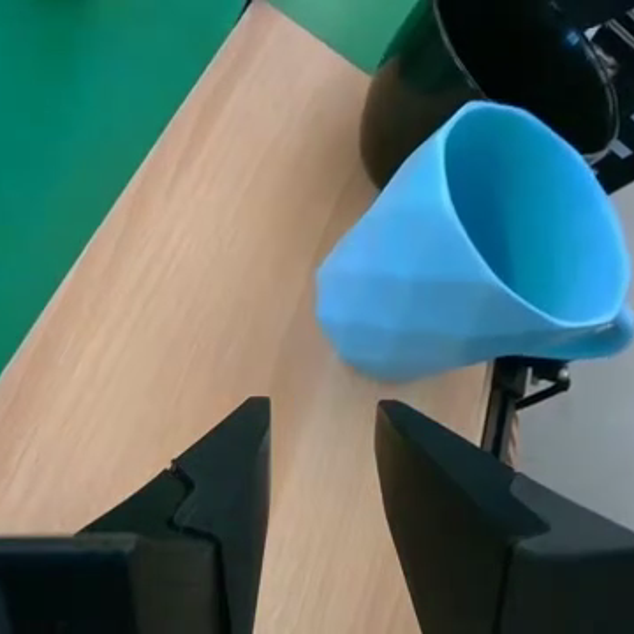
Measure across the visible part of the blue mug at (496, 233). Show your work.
True size ≈ 10.9 cm
Endpoints: (329, 254), (616, 219)
Size in pixels = sqrt((616 - 329)^2 + (254 - 219)^2) = 289 px
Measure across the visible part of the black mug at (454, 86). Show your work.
True size ≈ 11.6 cm
Endpoints: (367, 97), (605, 69)
Size in pixels = sqrt((605 - 367)^2 + (97 - 69)^2) = 240 px
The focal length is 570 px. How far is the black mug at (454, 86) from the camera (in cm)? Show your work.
Distance = focal length * true size / size in pixels = 570 * 11.6 / 240 = 27.6 cm
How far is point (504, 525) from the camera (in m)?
0.06
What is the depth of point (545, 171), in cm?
22.0
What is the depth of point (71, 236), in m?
0.27
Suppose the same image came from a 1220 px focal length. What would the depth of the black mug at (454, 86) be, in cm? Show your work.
Distance = focal length * true size / size in pixels = 1220 * 11.6 / 240 = 59.0 cm
